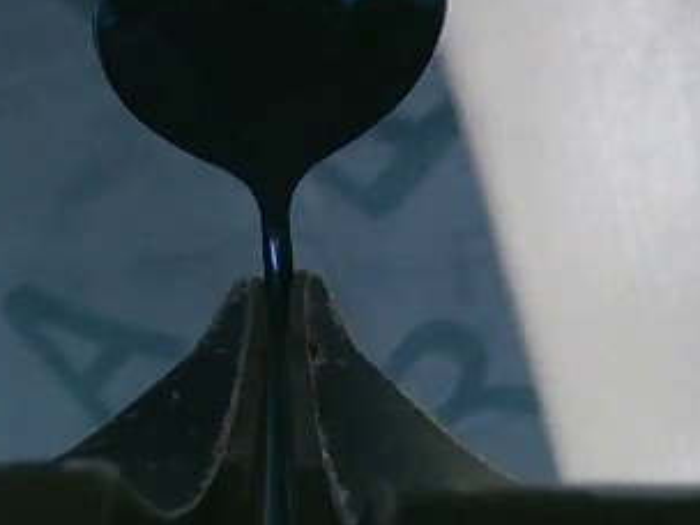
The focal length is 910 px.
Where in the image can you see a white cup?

The camera can't see the white cup from here.

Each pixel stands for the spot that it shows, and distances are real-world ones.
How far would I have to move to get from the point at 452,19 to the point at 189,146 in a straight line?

13.3 centimetres.

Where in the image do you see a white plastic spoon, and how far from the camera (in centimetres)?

I don't see any white plastic spoon in this image.

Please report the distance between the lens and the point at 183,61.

13.0 centimetres.

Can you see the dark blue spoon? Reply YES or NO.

YES.

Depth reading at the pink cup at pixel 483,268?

I don't see a pink cup.

